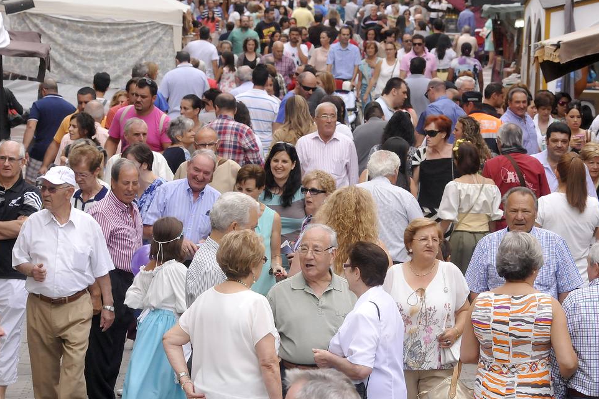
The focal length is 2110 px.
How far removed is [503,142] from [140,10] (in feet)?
71.0

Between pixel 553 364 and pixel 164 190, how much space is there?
18.0 ft

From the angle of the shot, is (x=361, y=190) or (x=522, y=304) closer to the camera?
(x=522, y=304)

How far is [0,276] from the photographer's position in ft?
47.7

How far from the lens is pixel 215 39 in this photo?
6468 cm

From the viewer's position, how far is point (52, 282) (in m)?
13.3

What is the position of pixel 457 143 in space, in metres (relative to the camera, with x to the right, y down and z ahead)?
(1.32, -0.47, 17.63)

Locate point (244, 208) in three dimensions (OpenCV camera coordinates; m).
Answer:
(-0.32, 0.05, 12.35)

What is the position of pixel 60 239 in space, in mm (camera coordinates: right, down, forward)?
(-1516, 256, 13362)

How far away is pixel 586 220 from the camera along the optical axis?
15.3 meters

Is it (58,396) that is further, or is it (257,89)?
(257,89)

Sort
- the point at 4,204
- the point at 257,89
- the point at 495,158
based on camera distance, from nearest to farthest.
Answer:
the point at 4,204 → the point at 495,158 → the point at 257,89

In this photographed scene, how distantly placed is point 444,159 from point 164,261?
5.81 meters

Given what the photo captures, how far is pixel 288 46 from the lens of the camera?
133 ft

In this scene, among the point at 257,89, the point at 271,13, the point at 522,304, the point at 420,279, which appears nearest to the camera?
the point at 522,304

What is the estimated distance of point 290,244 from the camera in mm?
15558

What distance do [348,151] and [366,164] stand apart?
7.46 ft

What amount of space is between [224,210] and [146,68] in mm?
15686

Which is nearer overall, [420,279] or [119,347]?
[420,279]

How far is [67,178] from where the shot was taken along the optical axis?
1326 cm

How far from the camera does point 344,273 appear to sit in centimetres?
1195

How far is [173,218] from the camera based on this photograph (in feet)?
43.7

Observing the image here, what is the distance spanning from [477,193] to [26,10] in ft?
80.1
